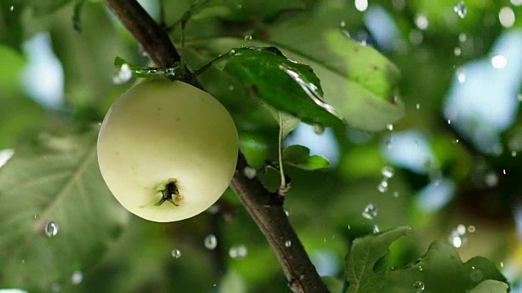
estimated width of the green apple at [166, 150]	5.5 centimeters.
lens-to-green apple at [166, 150] distance	41.5 centimeters.
measured depth of the apple leaf at [280, 82]	41.1 centimeters.
